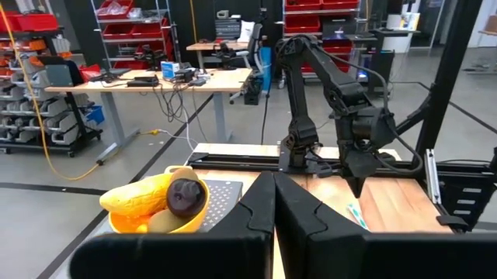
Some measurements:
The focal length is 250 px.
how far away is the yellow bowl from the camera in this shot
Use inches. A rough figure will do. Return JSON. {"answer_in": 14}
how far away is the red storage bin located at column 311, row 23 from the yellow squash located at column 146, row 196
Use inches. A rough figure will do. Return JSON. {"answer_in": 176}
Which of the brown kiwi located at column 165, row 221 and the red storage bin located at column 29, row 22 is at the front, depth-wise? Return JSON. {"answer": "brown kiwi"}
